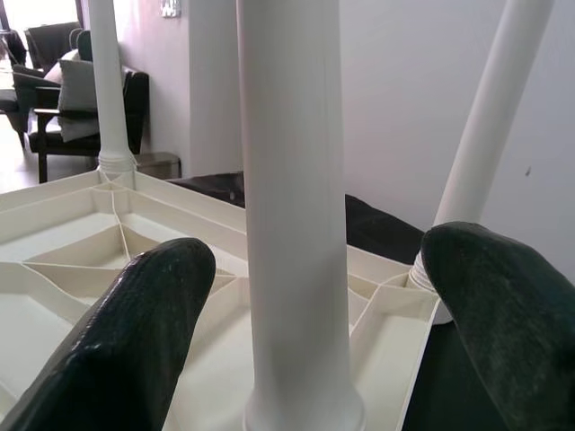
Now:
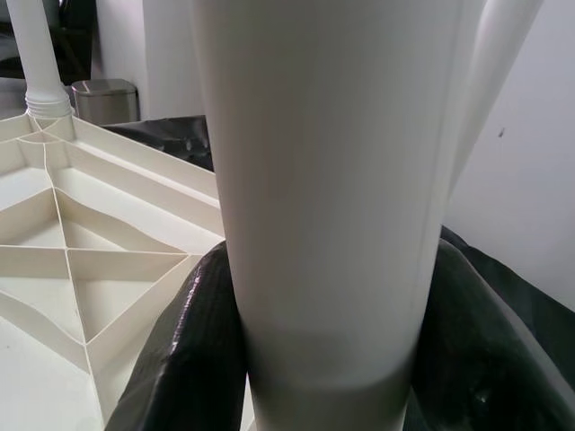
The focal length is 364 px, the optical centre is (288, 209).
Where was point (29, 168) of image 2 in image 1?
[97, 213]
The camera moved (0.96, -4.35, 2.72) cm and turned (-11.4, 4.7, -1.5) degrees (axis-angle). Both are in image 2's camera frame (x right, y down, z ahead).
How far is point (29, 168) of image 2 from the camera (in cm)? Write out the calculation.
Same point in image 1: (97, 213)
Lens distortion: small
Without the rotation = (97, 213) rotated by (11.4, -4.7, 1.5) degrees = (54, 132)
Disparity in y = 132 - 168 = -36 px
Pixels from centre = 132 - 209 = -77 px
Depth = (focal length × move down - pixels from centre × move ahead) / disparity = (364 × (-4.35) - (-77) × 2.72) / (-36) = (-1583.4 - (-209.44)) / (-36) = -1373.96 / (-36) = 38.2 cm
